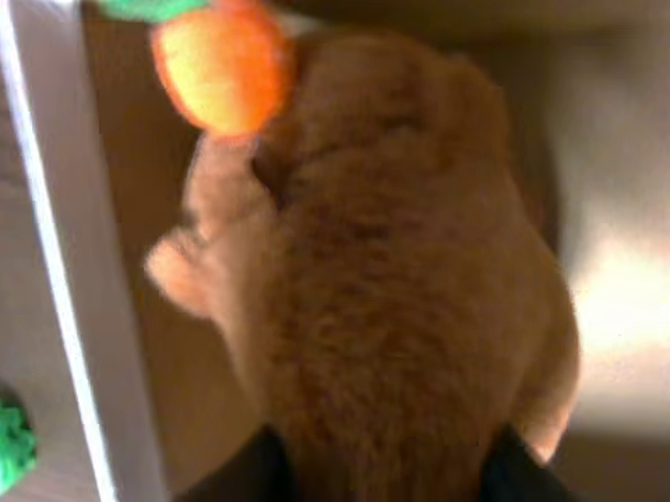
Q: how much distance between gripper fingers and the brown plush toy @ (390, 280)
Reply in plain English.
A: Straight-line range from the fingertips to the brown plush toy @ (390, 280): 1.6 in.
